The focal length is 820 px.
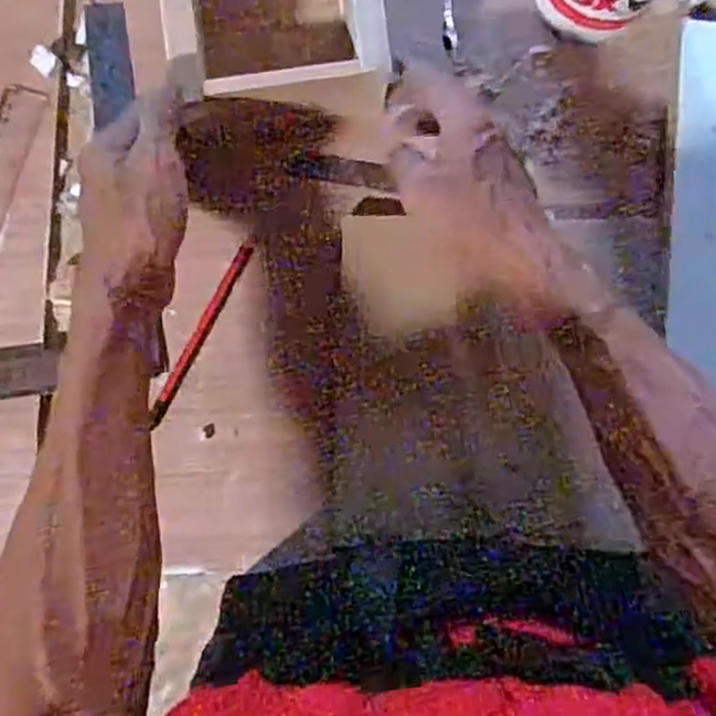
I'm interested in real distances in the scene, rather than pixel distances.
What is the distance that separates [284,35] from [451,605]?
0.356 metres

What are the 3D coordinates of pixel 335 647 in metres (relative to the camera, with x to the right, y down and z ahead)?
(-0.011, 0.153, 0.473)

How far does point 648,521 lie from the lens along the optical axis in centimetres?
37.5

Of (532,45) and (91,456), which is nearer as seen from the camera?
(91,456)

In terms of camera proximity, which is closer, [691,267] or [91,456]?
[91,456]

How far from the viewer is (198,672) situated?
514 mm

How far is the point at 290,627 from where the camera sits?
1.613 ft

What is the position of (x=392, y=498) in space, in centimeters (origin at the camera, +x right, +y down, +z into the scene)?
(2.0, 7.7, 48.3)

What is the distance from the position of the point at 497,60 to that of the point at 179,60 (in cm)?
22.2

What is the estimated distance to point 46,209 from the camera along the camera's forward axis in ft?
1.752

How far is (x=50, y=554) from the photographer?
365 millimetres

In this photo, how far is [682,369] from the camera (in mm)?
375

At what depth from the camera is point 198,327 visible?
53.4cm

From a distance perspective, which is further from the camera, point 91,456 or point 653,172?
point 653,172

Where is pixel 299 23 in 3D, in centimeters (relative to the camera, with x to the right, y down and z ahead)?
(-3.8, -21.9, 51.8)

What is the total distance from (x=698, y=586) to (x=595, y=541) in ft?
0.178

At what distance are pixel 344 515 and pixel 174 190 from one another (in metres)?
0.213

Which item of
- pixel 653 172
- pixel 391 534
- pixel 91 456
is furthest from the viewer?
pixel 653 172

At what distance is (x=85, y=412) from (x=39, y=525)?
5.1cm

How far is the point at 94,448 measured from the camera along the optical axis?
383 mm

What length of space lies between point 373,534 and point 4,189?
32.0 cm

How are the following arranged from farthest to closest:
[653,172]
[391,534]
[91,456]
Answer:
1. [653,172]
2. [391,534]
3. [91,456]

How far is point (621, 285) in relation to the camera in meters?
0.527
